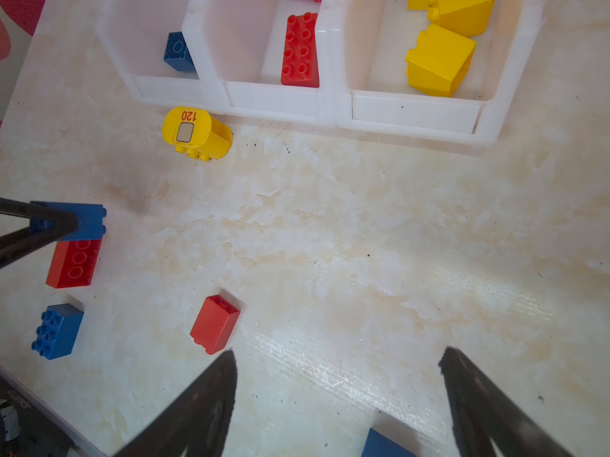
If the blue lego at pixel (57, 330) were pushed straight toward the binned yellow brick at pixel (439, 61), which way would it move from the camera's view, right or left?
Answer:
right
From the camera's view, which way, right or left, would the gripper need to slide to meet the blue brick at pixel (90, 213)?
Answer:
left
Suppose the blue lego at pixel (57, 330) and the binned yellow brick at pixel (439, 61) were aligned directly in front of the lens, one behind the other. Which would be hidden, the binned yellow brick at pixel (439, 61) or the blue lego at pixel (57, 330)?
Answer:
the blue lego
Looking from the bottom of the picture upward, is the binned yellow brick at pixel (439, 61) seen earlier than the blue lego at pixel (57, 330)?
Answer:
no
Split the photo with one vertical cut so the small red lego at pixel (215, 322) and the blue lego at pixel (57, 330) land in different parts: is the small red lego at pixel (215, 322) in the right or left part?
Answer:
right
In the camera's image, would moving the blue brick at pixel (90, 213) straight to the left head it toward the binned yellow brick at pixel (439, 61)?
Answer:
no
